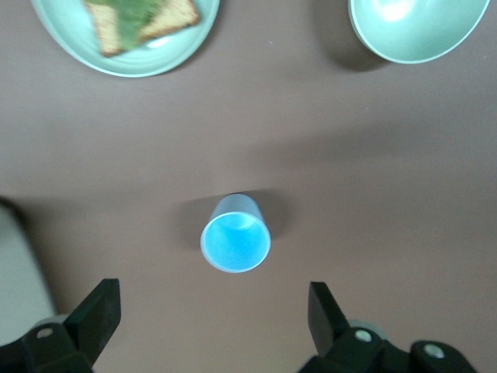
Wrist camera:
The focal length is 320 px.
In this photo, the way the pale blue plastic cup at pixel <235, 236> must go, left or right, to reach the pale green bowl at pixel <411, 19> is right.
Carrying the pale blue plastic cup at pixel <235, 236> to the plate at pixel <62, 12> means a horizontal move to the left in the frame.
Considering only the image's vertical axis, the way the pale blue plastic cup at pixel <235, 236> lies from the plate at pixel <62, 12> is down.
